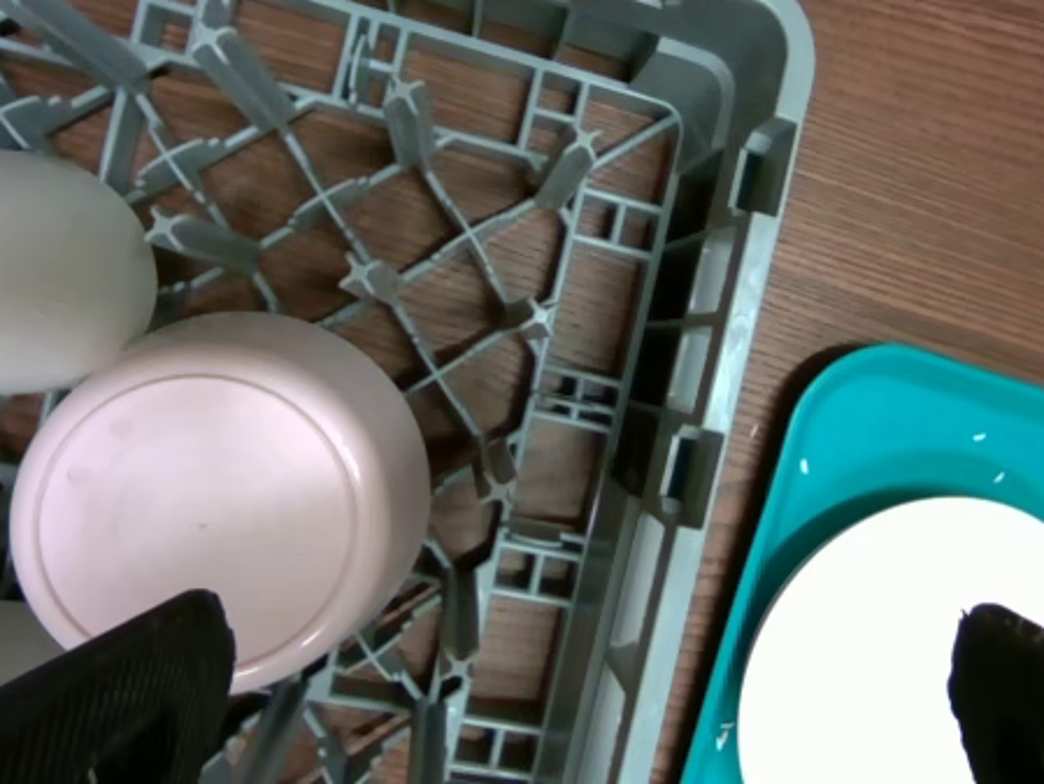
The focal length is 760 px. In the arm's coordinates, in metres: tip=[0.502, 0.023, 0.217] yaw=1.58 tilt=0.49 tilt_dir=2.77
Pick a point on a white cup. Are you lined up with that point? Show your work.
White cup: pixel (1, 259)
Going straight down, the gripper lands at: (490, 452)
Offset right in the picture ≈ -0.119 m
Offset up in the picture ≈ 0.056 m
Picture right, in the arm's axes = (cos(yaw), sin(yaw)) = (cos(1.58), sin(1.58)) = (-0.009, 1.000)
Picture up, in the arm's axes = (-sin(yaw), cos(yaw)) = (-1.000, -0.009)
Move = offset right × picture right + offset up × picture up = -0.119 × (-0.009, 1.000) + 0.056 × (-1.000, -0.009) = (-0.055, -0.120) m
Target = tip + move = (0.502, 0.023) + (-0.055, -0.120) = (0.447, -0.097) m
Distance to move = √((-0.055)² + (-0.120)²) = 0.132 m
Lined up (within 0.02 m)? 0.132 ≥ 0.02, so no
